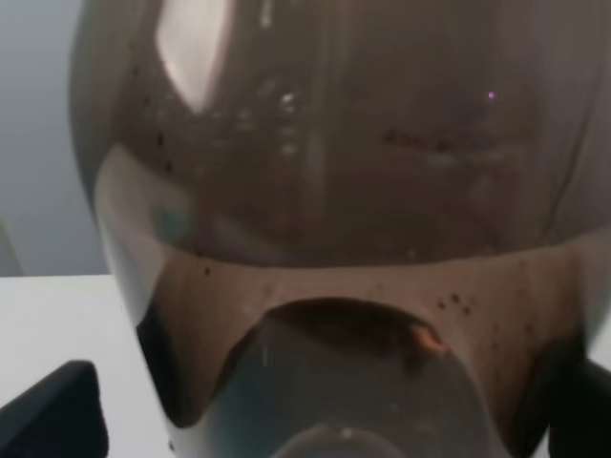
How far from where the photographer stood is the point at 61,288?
32.7 centimetres

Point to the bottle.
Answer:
[325, 191]

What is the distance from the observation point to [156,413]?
0.850 feet

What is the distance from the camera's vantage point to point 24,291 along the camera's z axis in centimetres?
32.5

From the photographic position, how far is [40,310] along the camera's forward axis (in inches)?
12.25

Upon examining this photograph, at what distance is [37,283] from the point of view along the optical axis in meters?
0.33
